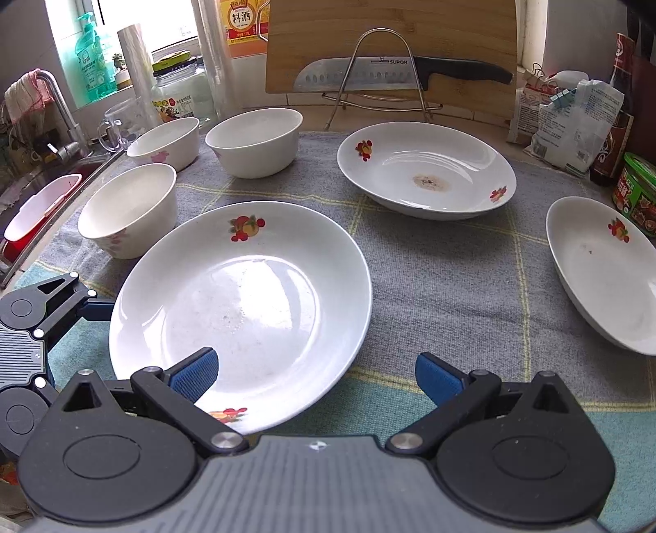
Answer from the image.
> Camera-wise, the spot at (231, 400) or the spot at (92, 322), which is closer?
(A) the spot at (92, 322) (B) the spot at (231, 400)
B
> Which is nearer to us in this shot, the spot at (364, 504) or the spot at (558, 238)?
(A) the spot at (558, 238) (B) the spot at (364, 504)
B
> The spot at (174, 116) from the spot at (231, 400), distance?
(A) 488mm (B) 1006mm (C) 2076mm
A
> Checking: how far is the spot at (174, 116) from my camera right now?
(A) 436mm (B) 1208mm (C) 725mm
A
> The spot at (461, 43) or the spot at (91, 137): which one is nearer the camera?
(A) the spot at (91, 137) (B) the spot at (461, 43)
B
